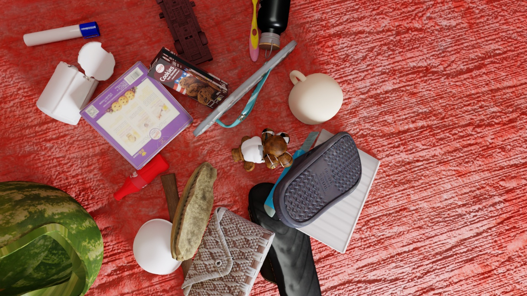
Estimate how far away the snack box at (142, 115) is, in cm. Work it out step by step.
Opposite edges: (109, 86), (164, 147)
True size parallel to the image plane: about 15.4 cm
Apparent size = sqrt((164 - 109)^2 + (147 - 86)^2) = 82 px
Focal length: about 380 px
Distance = focal length * true size / apparent size = 380 * 15.4 / 82 = 71.4 cm
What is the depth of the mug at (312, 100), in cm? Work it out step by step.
Opposite edges: (288, 98), (343, 98)
True size parallel to the image plane: about 10.7 cm
Apparent size = 343 - 288 = 55 px
Distance = focal length * true size / apparent size = 380 * 10.7 / 55 = 73.9 cm
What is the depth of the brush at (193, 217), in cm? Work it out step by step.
Opposite edges: (207, 162), (178, 260)
True size parallel to the image plane: about 19.6 cm
Apparent size = sqrt((207 - 178)^2 + (260 - 162)^2) = 102 px
Distance = focal length * true size / apparent size = 380 * 19.6 / 102 = 73.0 cm
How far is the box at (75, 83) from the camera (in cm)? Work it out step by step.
Opposite edges: (101, 43), (49, 116)
True size parallel to the image plane: about 16.6 cm
Apparent size = sqrt((101 - 49)^2 + (116 - 43)^2) = 90 px
Distance = focal length * true size / apparent size = 380 * 16.6 / 90 = 70.1 cm
